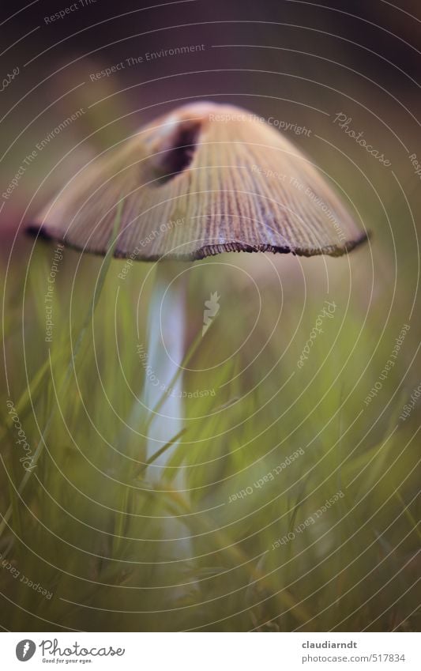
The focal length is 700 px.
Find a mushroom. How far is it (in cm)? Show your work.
Pixel: (200, 206)
Opposite edges: (31, 230), (328, 185)
Apparent span = √((328 - 31)² + (230 - 185)²) = 300 px
Actual span ≈ 3.4 cm
Depth = focal length · actual span / apparent span = 700 · 3.4 / 300 = 7.9 cm
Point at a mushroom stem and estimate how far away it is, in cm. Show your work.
Pixel: (167, 383)
Opposite edges: (165, 260), (172, 559)
Apparent span = √((172 - 165)² + (559 - 260)²) = 299 px
Actual span ≈ 3.6 cm
Depth = focal length · actual span / apparent span = 700 · 3.6 / 299 = 8.4 cm
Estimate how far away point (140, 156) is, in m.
0.081
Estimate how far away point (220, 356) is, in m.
0.084
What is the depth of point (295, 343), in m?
0.085
